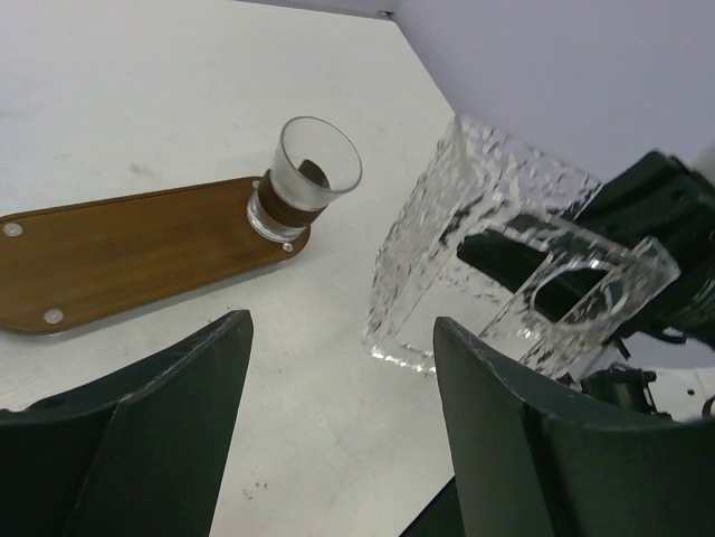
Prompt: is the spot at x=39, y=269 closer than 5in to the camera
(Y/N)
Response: N

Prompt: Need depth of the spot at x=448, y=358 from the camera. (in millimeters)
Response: 126

